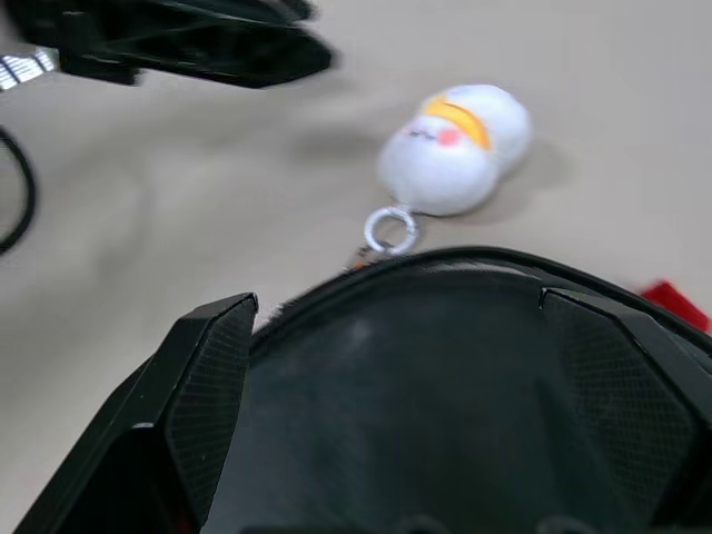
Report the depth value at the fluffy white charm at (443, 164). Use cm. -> 17.7 centimetres
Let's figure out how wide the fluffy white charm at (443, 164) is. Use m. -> 0.046 metres
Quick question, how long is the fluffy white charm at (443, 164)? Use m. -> 0.089 metres
